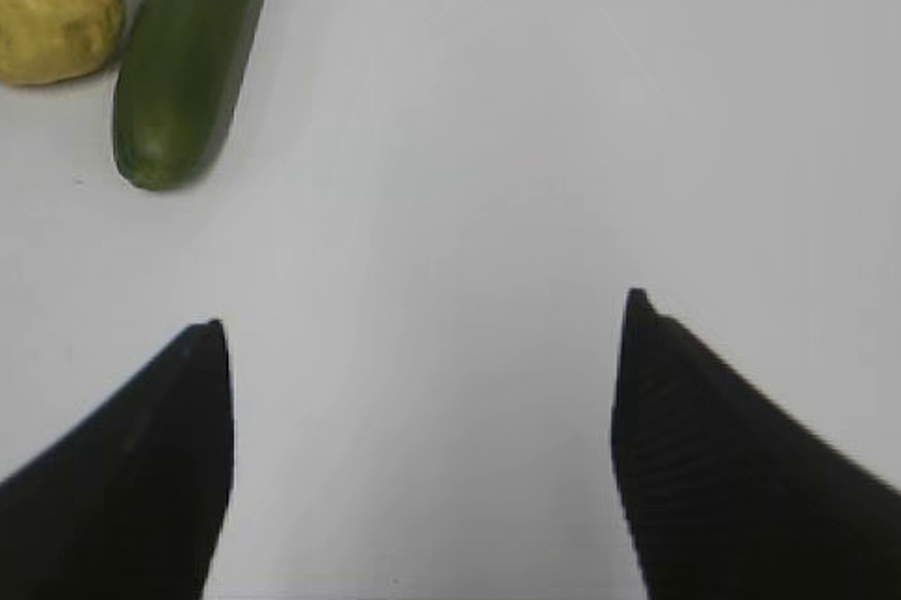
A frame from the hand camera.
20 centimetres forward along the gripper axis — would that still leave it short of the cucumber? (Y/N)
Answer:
Y
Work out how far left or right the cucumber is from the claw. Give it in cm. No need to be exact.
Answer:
10 centimetres to the left
